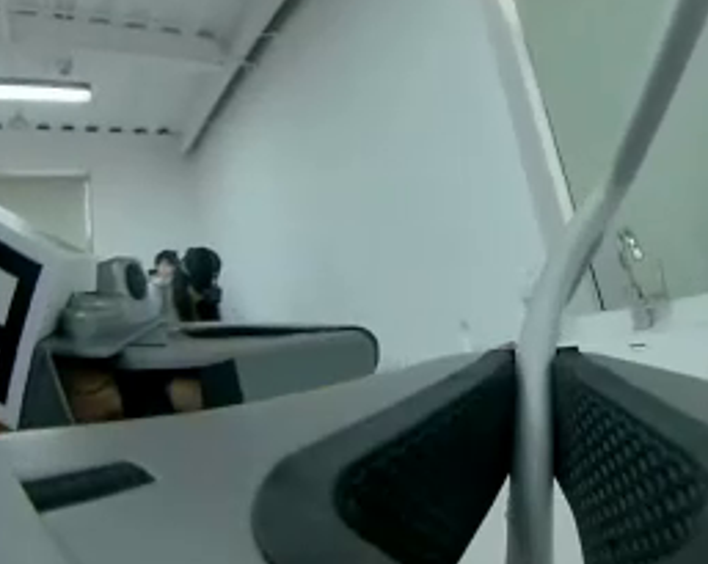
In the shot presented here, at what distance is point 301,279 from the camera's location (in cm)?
250.0

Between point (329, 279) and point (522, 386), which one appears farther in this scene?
point (329, 279)

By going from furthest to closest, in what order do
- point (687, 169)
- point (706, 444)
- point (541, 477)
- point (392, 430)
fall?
point (687, 169)
point (541, 477)
point (392, 430)
point (706, 444)

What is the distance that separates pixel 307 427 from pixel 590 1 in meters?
1.381

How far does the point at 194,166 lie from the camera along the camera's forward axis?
4308 millimetres

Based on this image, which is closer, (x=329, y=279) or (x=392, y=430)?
(x=392, y=430)

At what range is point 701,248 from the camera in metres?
0.862

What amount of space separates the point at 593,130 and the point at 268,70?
7.086 feet

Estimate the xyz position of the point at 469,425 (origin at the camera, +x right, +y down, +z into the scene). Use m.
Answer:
(0.024, 0.033, 0.096)

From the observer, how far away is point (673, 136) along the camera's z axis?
0.836m

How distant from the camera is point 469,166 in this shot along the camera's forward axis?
128.5cm

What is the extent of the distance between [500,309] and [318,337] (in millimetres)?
1219

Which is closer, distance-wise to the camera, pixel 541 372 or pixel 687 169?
pixel 541 372

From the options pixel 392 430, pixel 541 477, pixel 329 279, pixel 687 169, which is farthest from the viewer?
pixel 329 279

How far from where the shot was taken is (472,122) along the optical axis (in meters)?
1.238

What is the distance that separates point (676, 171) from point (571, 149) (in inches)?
13.70

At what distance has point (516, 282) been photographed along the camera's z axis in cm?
123.2

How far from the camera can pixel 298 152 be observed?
2.294m

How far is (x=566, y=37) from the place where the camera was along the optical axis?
1.022 meters

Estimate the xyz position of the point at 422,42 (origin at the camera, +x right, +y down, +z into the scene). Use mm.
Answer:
(199, -860, 1357)

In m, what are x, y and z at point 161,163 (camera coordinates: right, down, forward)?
(-1.954, -1.031, 4.234)

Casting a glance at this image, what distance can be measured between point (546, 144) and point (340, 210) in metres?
1.079

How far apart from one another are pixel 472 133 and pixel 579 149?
358mm
